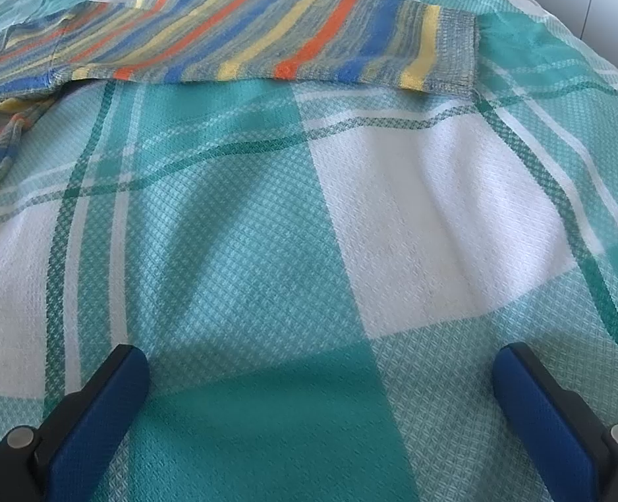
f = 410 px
600 millimetres — is pixel <58, 21> closer than that to the camera? yes
Depth to pixel <377, 19>, please. A rough figure will do. Reply in plain English. The photo places pixel <377, 19> at a depth of 203 millimetres.
What is the depth value of pixel <409, 327>? A rough figure will do. Reply in plain English. Pixel <409, 327> sits 101 millimetres from the camera.
How far off is pixel <218, 416> from whoever took this picture? A rough figure will do. Reply in plain English. In this image, the depth of pixel <218, 416> is roughly 92 millimetres.
Is pixel <58, 43> more in the foreground than pixel <183, 365>? no
